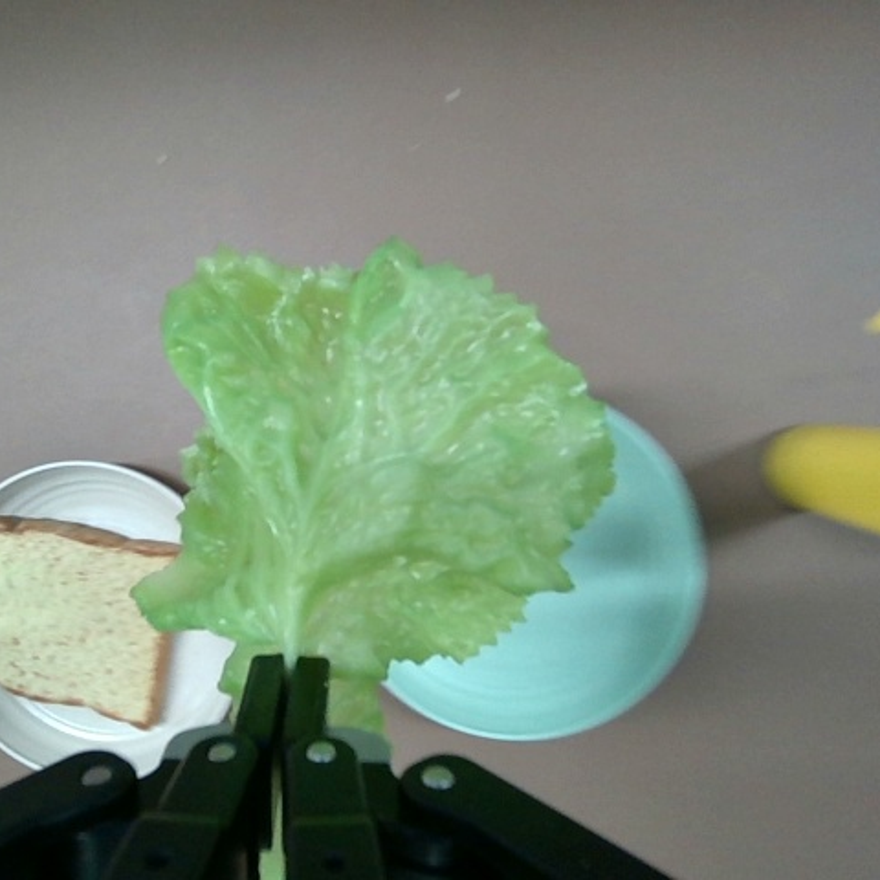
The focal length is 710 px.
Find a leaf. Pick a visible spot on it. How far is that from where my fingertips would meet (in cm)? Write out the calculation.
Where the fingertips would meet: pixel (293, 701), depth ≈ 16.4 cm
Leaf: pixel (373, 477), depth ≈ 15.7 cm
Forward = object depth - fingertip depth = 15.7 - 16.4 = -0.7 cm
Right of the fingertips ≈ 1.8 cm
Down from the fingertips ≈ -5.2 cm
Distance = √(forward² + right² + down²) = √((-0.7)² + 1.8² + (-5.2)²) = 5.5 cm
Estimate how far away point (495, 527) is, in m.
0.158
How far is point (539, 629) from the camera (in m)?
0.411
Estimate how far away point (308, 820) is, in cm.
9.4
